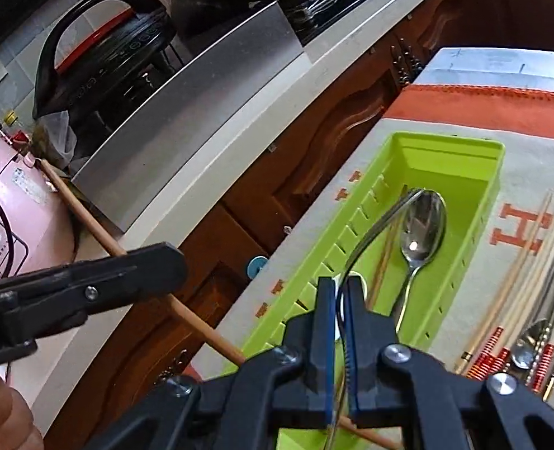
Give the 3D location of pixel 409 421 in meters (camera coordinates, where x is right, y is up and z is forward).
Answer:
(0.027, -0.044, 0.062)

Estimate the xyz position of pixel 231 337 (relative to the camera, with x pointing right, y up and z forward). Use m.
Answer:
(-0.049, -0.113, 0.330)

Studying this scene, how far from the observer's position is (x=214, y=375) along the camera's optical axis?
0.312 metres

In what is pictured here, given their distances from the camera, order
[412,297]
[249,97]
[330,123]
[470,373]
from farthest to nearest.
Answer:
[330,123] → [249,97] → [412,297] → [470,373]

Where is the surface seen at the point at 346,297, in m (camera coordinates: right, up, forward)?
(0.023, -0.025, 0.113)

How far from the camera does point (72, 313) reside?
10.3 centimetres

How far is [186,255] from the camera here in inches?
15.85

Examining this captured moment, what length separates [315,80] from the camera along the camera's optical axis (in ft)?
1.341

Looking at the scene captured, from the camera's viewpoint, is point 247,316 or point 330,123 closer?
point 247,316

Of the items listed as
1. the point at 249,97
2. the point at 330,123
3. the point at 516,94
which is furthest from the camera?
the point at 330,123

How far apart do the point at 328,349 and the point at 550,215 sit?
0.253 metres

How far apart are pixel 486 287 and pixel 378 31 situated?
0.413 meters

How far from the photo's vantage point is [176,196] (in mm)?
362

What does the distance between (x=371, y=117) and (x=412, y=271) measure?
349 millimetres

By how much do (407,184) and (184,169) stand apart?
25.4 centimetres

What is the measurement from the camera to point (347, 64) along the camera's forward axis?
43.2cm

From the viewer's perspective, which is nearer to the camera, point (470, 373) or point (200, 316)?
point (470, 373)

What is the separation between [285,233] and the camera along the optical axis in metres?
0.486

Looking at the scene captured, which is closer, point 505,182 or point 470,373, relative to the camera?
point 470,373

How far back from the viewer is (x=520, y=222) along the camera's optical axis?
0.232m

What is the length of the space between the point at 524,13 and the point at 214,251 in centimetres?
87.8

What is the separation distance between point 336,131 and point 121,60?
0.343 m

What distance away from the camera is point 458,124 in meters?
0.338
